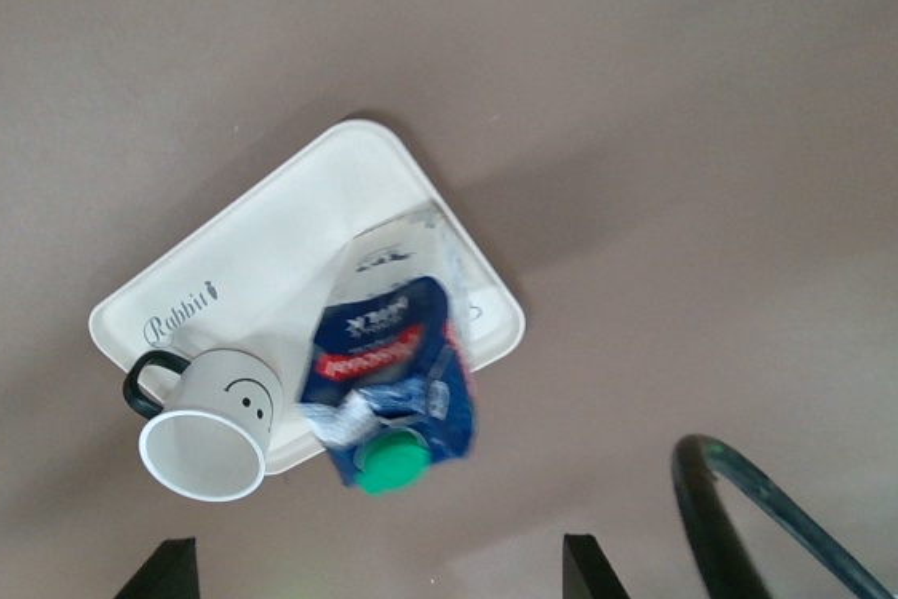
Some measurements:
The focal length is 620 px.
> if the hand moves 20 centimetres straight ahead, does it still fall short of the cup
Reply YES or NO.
YES.
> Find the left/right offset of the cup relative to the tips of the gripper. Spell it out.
Left seventeen centimetres.
